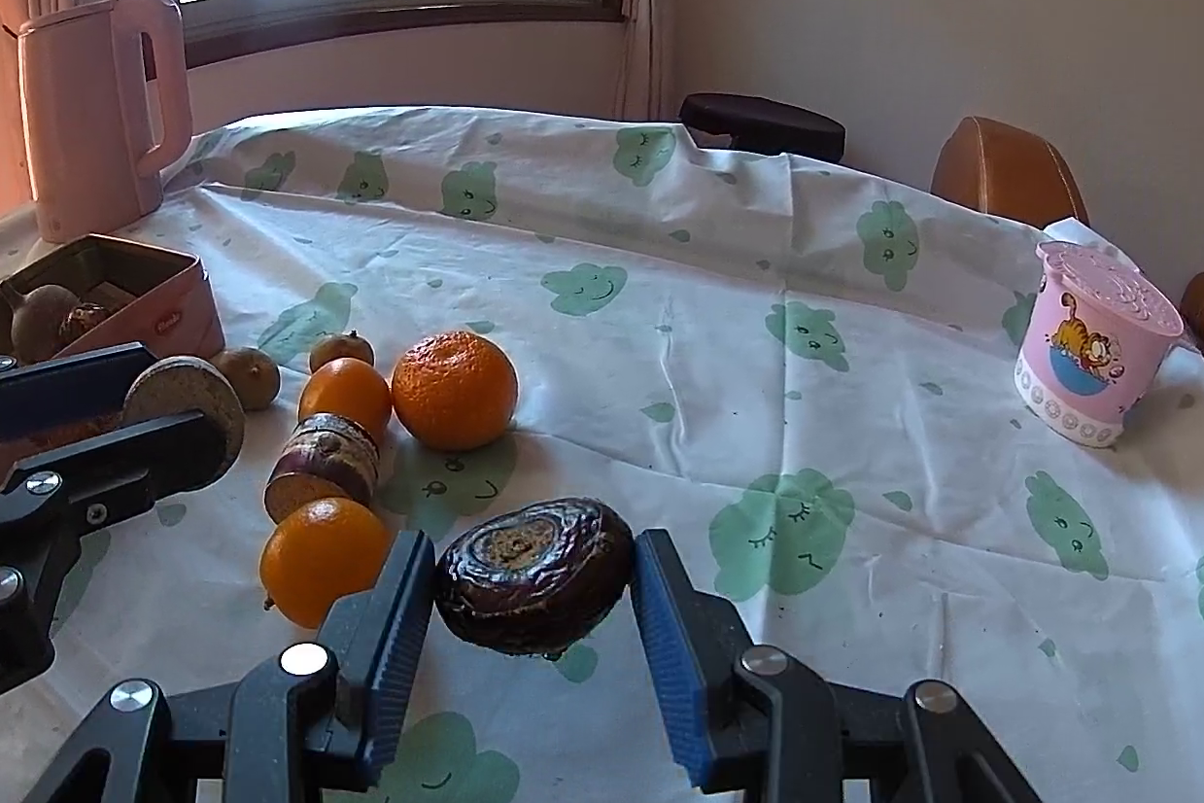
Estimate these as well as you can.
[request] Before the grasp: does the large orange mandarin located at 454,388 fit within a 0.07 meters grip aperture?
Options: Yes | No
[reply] Yes
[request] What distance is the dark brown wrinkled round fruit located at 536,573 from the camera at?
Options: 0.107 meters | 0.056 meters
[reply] 0.107 meters
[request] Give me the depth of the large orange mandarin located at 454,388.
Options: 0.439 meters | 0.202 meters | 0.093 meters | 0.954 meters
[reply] 0.202 meters
